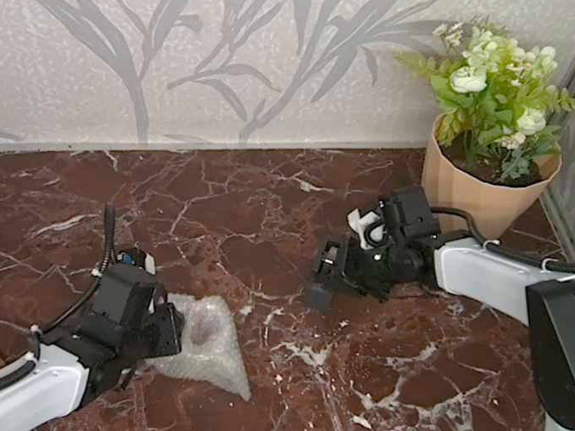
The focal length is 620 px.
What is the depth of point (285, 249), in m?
1.079
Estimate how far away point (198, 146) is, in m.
1.248
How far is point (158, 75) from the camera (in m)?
1.144
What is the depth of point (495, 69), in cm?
88.8
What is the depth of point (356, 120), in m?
1.232
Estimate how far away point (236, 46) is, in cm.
109.8
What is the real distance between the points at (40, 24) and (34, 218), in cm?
34.1
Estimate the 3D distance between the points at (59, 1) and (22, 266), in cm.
45.1
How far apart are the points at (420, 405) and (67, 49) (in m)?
0.823
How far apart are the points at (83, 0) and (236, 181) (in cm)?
42.3
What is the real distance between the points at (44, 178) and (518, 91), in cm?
82.7
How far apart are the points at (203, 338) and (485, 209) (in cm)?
48.7
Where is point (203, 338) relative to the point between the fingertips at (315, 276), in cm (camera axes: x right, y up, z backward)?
-17.5, -7.9, 8.4
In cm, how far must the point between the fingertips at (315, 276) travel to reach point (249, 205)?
21.9
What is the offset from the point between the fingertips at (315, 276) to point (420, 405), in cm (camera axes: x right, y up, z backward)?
14.1, -17.8, 8.0
